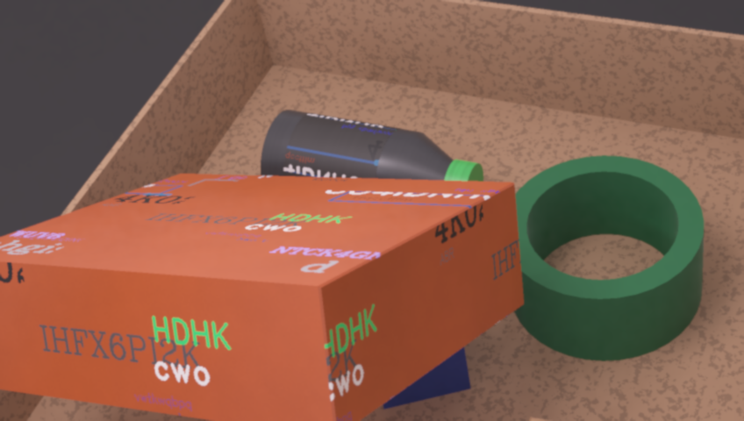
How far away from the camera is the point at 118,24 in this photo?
96.7cm

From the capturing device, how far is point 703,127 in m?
0.79

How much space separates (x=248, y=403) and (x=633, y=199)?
0.954ft

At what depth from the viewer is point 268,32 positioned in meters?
0.88

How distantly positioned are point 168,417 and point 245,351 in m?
0.21

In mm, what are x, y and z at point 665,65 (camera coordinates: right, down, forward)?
(166, -82, 770)

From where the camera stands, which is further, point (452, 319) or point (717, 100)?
point (717, 100)

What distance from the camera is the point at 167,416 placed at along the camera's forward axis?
0.71m

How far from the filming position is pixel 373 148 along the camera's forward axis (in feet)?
2.46

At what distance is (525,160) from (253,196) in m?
0.22

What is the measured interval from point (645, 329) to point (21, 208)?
1.297 ft

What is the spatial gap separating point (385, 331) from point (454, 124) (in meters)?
0.33

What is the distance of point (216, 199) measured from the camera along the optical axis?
0.64 metres

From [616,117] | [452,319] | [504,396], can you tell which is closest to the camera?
[452,319]

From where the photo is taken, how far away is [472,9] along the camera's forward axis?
31.39 inches

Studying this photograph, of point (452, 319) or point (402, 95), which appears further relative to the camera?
point (402, 95)

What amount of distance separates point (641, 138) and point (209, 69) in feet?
0.86

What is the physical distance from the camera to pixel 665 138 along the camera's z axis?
2.610ft

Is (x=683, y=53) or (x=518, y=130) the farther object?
(x=518, y=130)

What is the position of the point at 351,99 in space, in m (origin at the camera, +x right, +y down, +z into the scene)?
(-0.013, -0.070, 0.863)

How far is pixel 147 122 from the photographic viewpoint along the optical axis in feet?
2.54

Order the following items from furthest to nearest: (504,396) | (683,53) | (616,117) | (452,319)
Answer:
(616,117), (683,53), (504,396), (452,319)

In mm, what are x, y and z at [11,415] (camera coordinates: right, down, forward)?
(-186, 106, 705)
